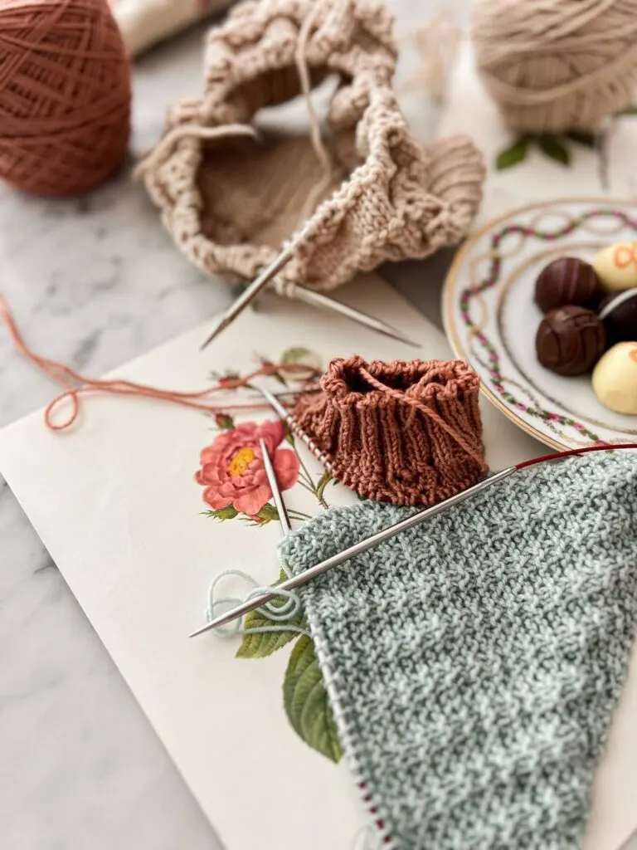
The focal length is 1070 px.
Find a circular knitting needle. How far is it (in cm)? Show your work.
Pixel: (352, 551)
Opposite edges: (188, 635), (515, 466)
Size in pixels = √((515 - 188)² + (635 - 466)²) = 368 px
Real size ≈ 12.8 cm
Depth = focal length · real size / size in pixels = 1070 · 12.8 / 368 = 37.2 cm
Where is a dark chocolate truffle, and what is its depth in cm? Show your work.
Pixel: (567, 285)
Opposite edges: (535, 287), (600, 282)
Size in pixels = √((600 - 535)² + (287 - 282)²) = 65 px
Real size ≈ 2.6 cm
Depth = focal length · real size / size in pixels = 1070 · 2.6 / 65 = 42.8 cm
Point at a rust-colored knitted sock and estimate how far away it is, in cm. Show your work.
Pixel: (398, 427)
Opposite edges: (294, 407), (483, 448)
Size in pixels = √((483 - 294)² + (448 - 407)²) = 193 px
Real size ≈ 6.9 cm
Depth = focal length · real size / size in pixels = 1070 · 6.9 / 193 = 38.3 cm
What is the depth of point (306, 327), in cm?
44.9
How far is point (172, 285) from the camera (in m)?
0.468
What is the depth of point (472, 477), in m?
0.393
